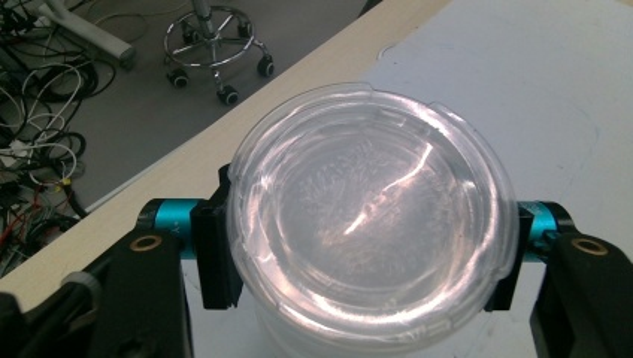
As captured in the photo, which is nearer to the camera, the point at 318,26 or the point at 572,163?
the point at 572,163

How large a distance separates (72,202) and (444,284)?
3.942 feet

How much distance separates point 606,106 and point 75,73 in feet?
5.17

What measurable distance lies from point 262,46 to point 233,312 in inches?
44.89

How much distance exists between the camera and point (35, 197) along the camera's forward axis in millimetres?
993

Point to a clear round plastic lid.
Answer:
(369,224)

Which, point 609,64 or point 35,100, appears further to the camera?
point 35,100

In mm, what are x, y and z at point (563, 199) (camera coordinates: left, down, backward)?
(-198, 16, -258)

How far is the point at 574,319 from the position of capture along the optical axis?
0.06 metres

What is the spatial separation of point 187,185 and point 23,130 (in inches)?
48.98

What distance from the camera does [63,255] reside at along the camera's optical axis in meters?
0.26

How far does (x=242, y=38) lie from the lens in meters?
1.20

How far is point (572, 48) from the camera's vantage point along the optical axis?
13.45 inches

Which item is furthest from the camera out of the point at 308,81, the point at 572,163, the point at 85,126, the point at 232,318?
the point at 85,126

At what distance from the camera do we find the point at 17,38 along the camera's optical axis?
52.67 inches

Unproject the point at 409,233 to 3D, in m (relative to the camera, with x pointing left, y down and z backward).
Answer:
(-0.025, 0.015, -0.086)

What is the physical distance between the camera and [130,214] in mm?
273

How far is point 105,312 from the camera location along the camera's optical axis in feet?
0.17
